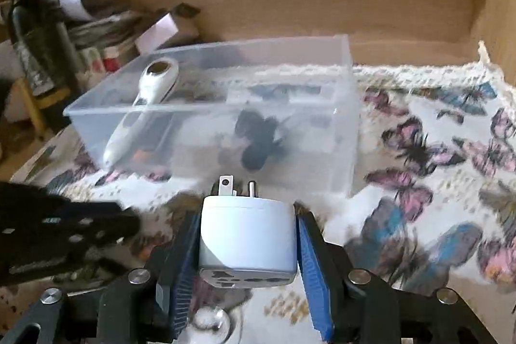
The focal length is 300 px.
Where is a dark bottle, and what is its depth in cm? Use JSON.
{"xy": [35, 38], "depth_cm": 31.0}
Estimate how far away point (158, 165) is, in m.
0.254
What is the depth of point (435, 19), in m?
0.343
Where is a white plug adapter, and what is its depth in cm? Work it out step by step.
Position in the image: (247, 234)
Endpoints: (201, 232), (296, 232)
Size in pixels = 296 - 201 = 95 px
True size ≈ 3.5 cm
Distance = focal length × true size / size in pixels = 300 × 3.5 / 95 = 11.1 cm
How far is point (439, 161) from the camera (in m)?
0.219
